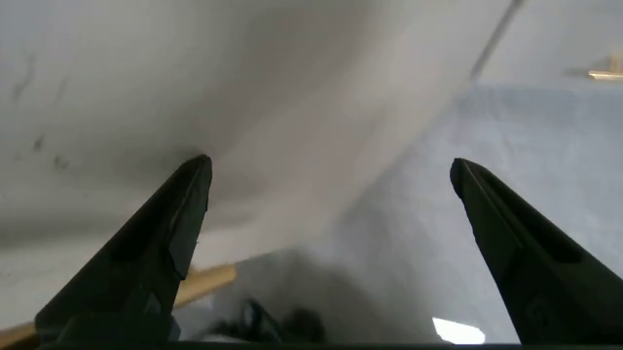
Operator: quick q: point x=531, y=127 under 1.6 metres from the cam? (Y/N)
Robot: Y.
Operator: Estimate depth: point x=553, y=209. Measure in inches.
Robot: 24.5 inches.
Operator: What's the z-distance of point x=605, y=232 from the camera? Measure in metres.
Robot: 0.596 metres.
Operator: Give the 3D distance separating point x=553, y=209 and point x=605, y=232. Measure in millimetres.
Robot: 92 millimetres.
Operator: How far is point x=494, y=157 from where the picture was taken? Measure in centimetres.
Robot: 66.2 centimetres.
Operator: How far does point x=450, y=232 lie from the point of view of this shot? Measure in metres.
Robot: 0.660 metres.
